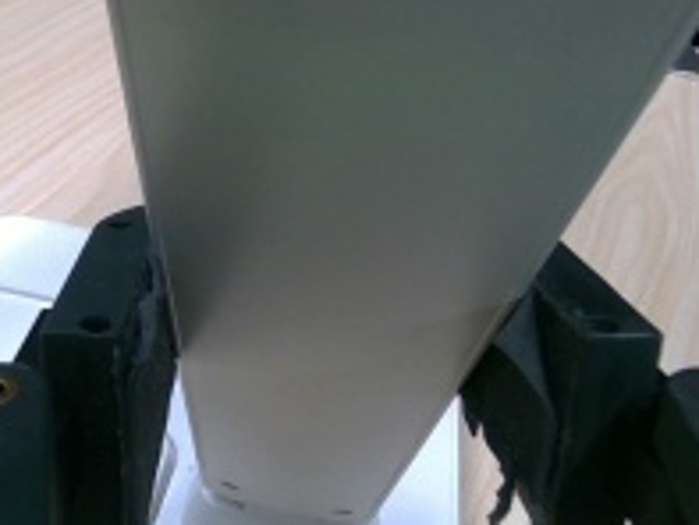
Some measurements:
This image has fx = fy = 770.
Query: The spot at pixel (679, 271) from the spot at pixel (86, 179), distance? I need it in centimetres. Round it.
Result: About 24cm.
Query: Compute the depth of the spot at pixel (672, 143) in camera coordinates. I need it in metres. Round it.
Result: About 0.40m.
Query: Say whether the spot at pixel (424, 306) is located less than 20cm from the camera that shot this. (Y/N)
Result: Y.
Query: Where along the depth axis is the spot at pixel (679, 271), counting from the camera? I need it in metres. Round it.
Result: About 0.32m.
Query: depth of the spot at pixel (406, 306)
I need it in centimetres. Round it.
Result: About 8cm.
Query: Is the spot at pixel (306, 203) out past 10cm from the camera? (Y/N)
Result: N.
